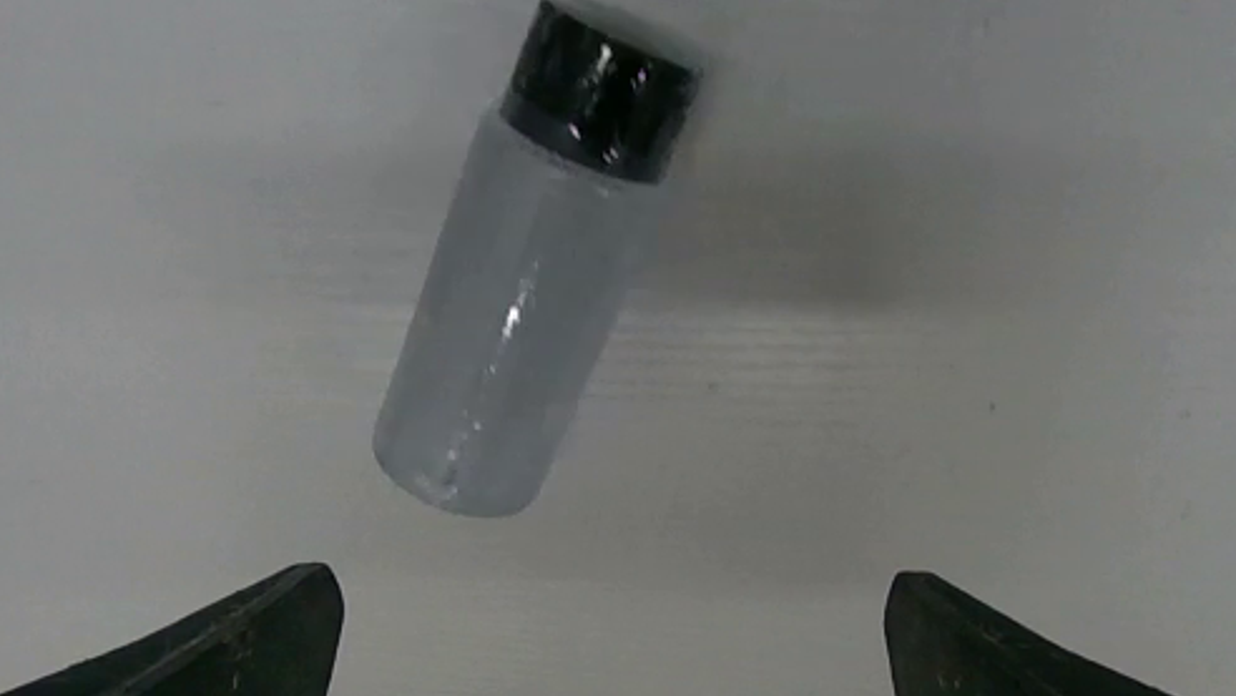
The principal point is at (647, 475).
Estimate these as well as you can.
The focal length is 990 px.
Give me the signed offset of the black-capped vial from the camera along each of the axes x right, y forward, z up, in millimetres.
(-16, 161, 44)
